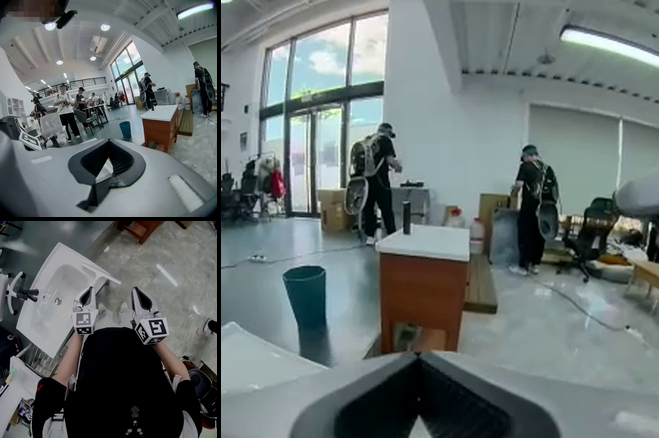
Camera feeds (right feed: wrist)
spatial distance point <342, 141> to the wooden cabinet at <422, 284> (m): 3.9
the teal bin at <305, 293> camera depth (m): 0.9
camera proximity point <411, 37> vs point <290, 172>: point <411, 37>
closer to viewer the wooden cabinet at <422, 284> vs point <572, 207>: wooden cabinet at <422, 284>
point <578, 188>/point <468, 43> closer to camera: point <468, 43>
